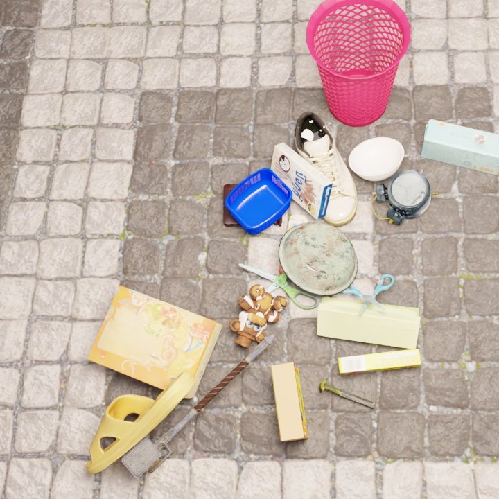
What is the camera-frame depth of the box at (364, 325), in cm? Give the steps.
Edges: (316, 316), (419, 329)
Real span parallel to the image plane ≈ 19.1 cm
Span in the image = sqrt((419 - 316)^2 + (329 - 316)^2) = 104 px
Focal length ≈ 640 px
Distance from the camera = focal length * real span / span in the image = 640 * 19.1 / 104 = 117.5 cm
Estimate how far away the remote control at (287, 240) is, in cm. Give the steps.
Edges: (300, 214), (289, 277)
Real span parallel to the image plane ≈ 12.4 cm
Span in the image = sqrt((300 - 289)^2 + (277 - 214)^2) = 64 px
Distance from the camera = focal length * real span / span in the image = 640 * 12.4 / 64 = 124.0 cm
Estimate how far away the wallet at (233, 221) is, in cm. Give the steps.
Edges: (221, 220), (282, 220)
Real span parallel to the image plane ≈ 12.1 cm
Span in the image = 282 - 221 = 61 px
Distance from the camera = focal length * real span / span in the image = 640 * 12.1 / 61 = 127.0 cm
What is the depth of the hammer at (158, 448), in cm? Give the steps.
Edges: (125, 467), (274, 337)
Real span parallel to the image plane ≈ 34.6 cm
Span in the image = sqrt((274 - 125)^2 + (467 - 337)^2) = 198 px
Distance from the camera = focal length * real span / span in the image = 640 * 34.6 / 198 = 111.8 cm
